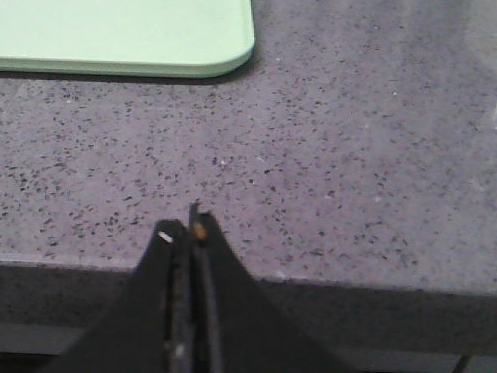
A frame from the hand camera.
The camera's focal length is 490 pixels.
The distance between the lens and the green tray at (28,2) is 370 mm.
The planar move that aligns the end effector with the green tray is 117 mm to the left and 24 mm up.
